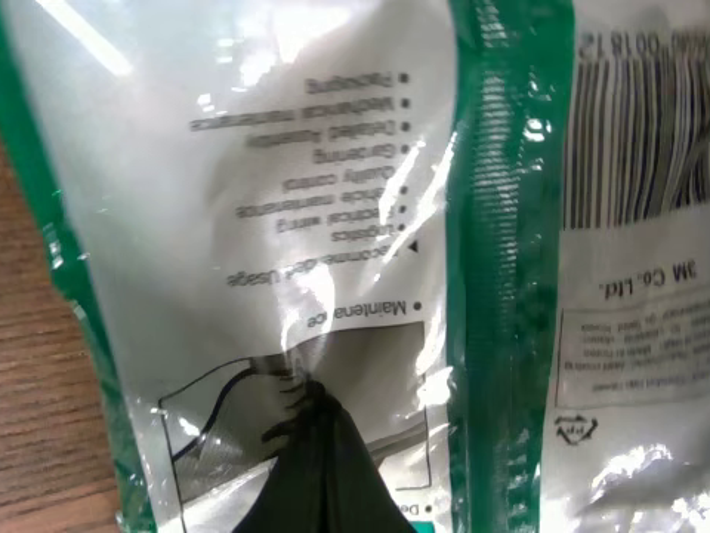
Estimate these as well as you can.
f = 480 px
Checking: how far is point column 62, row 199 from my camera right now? I'd estimate 2.9in.
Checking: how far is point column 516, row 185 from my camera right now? I'd estimate 3.8in.
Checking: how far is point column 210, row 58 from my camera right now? I'd estimate 2.9in.
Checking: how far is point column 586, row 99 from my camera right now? I'd estimate 3.9in.
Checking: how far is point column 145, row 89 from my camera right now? I'd estimate 2.8in.
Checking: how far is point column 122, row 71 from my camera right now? I'd estimate 2.8in.
